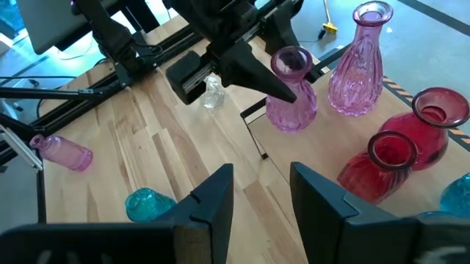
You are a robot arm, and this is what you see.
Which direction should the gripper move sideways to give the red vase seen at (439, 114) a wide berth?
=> left
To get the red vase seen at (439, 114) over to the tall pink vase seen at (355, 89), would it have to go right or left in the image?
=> left
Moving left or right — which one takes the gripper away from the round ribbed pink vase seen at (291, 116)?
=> left
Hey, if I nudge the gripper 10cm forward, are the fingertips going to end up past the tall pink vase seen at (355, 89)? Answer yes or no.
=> no
